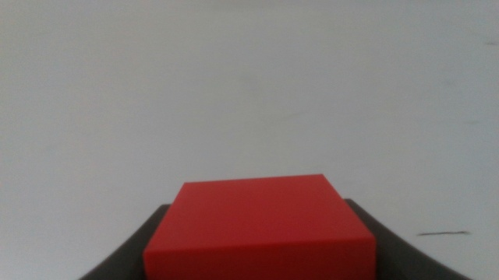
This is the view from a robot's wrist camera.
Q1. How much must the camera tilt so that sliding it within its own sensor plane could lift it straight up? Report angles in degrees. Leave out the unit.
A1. 78

